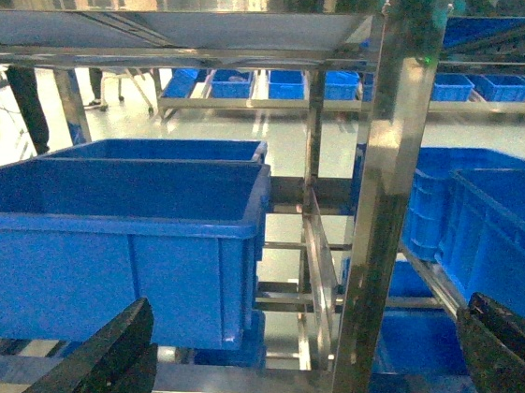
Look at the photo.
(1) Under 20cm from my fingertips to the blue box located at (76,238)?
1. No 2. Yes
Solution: 1.
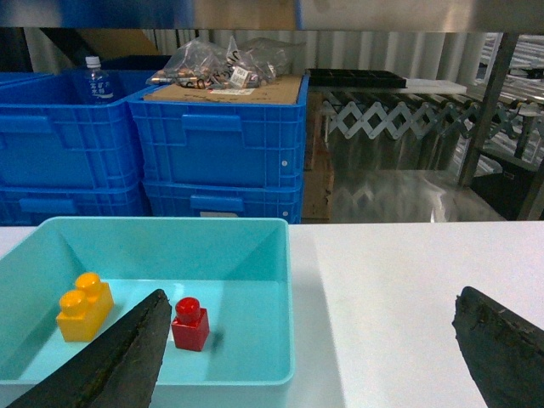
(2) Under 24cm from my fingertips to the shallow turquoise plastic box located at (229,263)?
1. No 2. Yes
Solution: 1.
